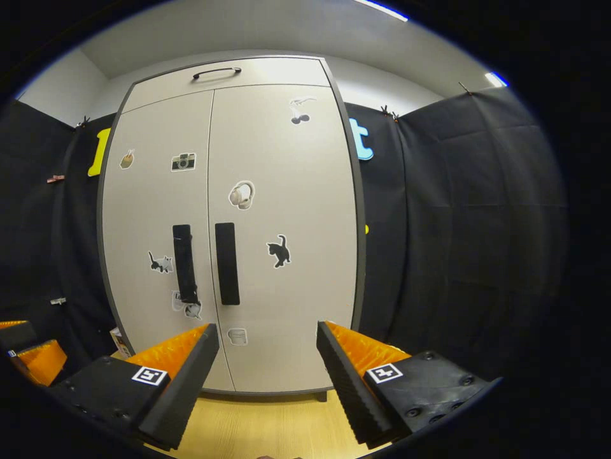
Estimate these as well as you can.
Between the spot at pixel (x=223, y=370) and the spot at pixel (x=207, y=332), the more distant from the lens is the spot at pixel (x=223, y=370).
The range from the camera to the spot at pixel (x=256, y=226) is 32.2 cm.
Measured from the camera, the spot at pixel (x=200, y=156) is 30.4 cm away.
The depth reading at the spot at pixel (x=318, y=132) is 33.5 cm.
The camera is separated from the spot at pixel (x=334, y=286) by 34.9 cm.
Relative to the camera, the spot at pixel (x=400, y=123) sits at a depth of 94.7 cm.
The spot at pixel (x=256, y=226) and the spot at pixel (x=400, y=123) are 114.3 cm apart.
